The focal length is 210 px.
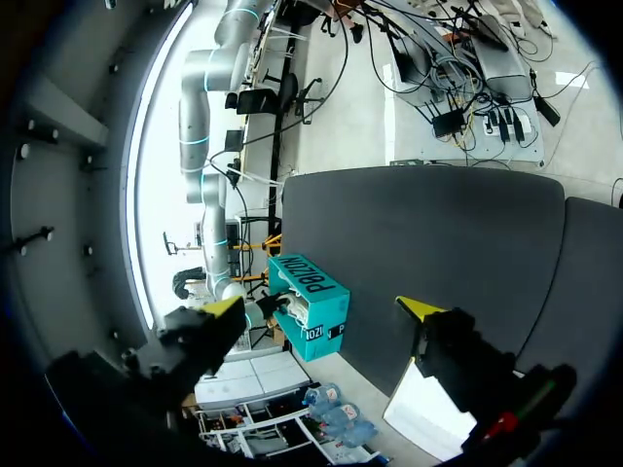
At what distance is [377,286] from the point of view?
557 millimetres

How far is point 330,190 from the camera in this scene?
756 millimetres

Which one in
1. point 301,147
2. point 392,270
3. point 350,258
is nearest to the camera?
point 392,270

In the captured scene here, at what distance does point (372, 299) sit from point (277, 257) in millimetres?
490

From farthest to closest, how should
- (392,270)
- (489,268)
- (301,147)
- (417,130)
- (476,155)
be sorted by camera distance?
(301,147), (417,130), (476,155), (392,270), (489,268)

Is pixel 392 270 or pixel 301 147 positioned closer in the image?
pixel 392 270

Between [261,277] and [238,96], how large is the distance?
2.650 m

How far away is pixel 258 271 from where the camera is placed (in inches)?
137.21

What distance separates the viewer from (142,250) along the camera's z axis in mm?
2446

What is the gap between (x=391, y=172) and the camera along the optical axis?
0.501m

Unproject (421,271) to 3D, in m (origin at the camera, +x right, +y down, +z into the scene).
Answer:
(0.247, 0.102, 0.431)

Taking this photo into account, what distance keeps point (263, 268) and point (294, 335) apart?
2.867 metres

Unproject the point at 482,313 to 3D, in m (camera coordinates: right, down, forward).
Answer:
(0.335, 0.171, 0.284)

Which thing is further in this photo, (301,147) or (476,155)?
(301,147)

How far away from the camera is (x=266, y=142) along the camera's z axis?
3205 millimetres

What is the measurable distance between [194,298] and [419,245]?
365.5 cm

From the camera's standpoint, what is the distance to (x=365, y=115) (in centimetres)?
160.5

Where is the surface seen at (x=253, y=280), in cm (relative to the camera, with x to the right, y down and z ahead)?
(-106.0, 88.1, 329.4)

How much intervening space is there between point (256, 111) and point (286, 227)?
1.818m

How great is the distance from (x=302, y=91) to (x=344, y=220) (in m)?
2.447

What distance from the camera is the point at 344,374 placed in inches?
77.18

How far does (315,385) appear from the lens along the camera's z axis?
2430 mm

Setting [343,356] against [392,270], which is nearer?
[392,270]
